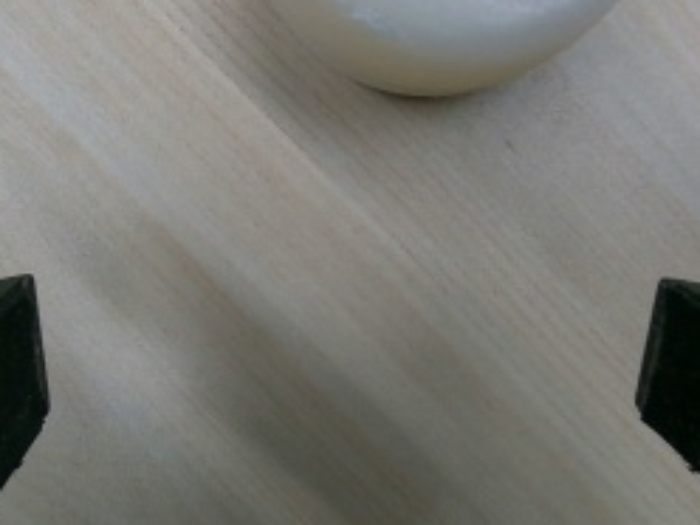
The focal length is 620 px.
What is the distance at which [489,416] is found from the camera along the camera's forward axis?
13.2 cm

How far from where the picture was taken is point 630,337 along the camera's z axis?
13.3 cm

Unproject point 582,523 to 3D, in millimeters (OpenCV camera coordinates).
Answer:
(49, 55, 136)

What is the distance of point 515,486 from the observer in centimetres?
13.4

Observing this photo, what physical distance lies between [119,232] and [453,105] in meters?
0.073

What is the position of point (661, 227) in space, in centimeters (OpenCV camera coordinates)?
(6.3, -0.7, 13.2)

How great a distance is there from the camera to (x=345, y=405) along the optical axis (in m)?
0.130

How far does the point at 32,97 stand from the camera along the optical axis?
0.391 ft

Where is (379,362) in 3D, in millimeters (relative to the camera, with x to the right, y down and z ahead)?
(6, 21, 129)

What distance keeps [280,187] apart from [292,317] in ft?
0.088

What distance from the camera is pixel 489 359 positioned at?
0.430 ft

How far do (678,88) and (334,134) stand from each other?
0.229ft

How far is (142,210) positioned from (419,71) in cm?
6.4

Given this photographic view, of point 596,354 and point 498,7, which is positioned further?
point 596,354

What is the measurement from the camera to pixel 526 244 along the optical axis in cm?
13.0

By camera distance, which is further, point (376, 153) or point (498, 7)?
point (376, 153)

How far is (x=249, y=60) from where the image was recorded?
12.2 centimetres

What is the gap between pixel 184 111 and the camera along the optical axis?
0.122 meters

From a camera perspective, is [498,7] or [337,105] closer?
[498,7]

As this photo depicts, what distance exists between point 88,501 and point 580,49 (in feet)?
0.455

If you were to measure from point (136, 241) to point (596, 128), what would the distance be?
0.097 metres
